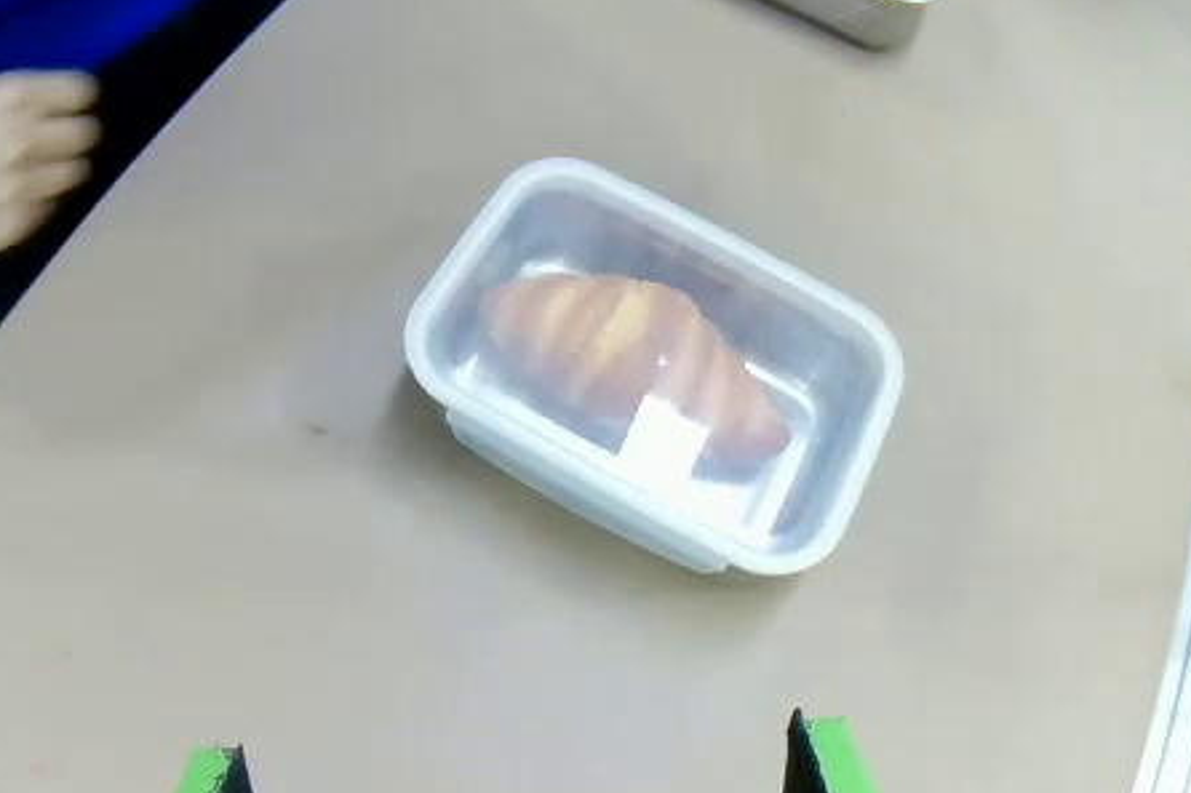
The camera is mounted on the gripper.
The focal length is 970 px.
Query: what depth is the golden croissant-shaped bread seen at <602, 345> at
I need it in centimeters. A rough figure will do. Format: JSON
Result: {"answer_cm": 41}
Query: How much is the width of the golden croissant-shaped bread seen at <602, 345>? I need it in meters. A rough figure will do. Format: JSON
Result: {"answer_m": 0.07}
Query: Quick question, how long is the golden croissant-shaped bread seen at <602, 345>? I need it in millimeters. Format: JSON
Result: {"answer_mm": 132}
